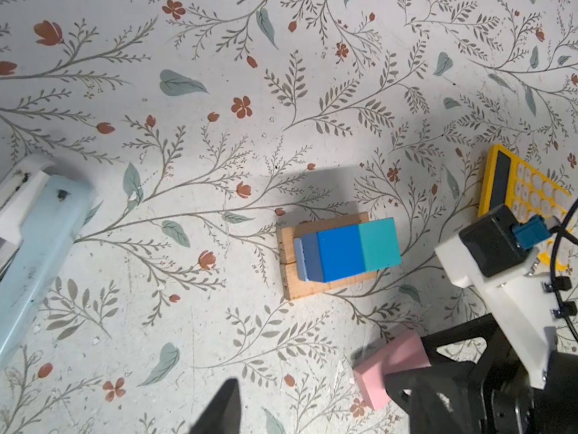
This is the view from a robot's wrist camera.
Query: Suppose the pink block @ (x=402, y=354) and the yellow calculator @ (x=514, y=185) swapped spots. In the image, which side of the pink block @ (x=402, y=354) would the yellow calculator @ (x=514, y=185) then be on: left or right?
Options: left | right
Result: left
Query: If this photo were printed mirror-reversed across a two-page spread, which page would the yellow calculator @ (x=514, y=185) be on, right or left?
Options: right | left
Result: left
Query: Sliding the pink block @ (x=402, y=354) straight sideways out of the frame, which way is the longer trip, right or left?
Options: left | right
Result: left
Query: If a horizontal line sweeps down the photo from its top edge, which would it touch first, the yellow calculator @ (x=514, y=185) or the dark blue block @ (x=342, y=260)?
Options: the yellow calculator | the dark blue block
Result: the yellow calculator
